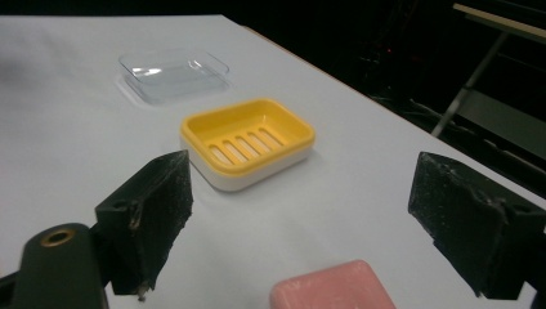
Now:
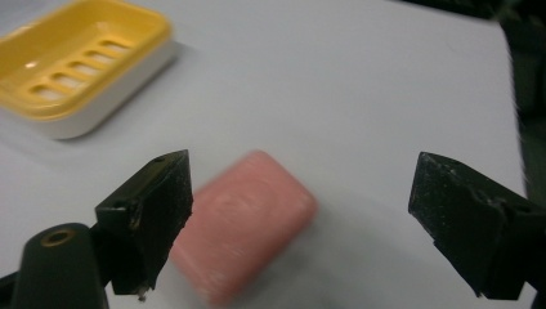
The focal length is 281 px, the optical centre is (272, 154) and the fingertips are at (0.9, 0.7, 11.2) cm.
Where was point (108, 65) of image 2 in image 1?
[262, 148]
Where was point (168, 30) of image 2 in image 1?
[312, 140]
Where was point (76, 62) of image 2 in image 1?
[240, 136]
